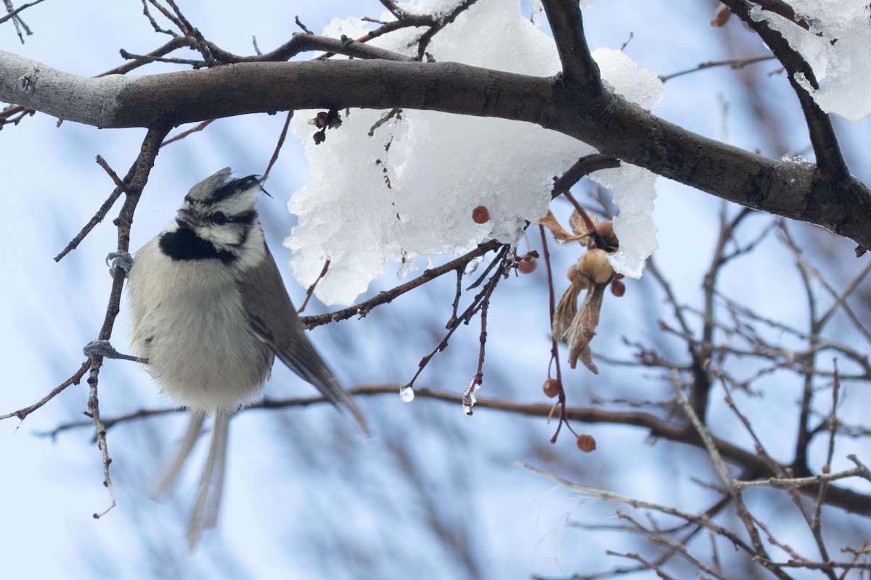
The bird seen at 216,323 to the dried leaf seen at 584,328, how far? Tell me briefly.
About 0.124 meters.
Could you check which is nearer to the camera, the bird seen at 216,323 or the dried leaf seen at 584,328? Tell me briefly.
the dried leaf
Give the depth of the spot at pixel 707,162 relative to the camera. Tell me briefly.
Roughly 0.288 meters from the viewpoint.
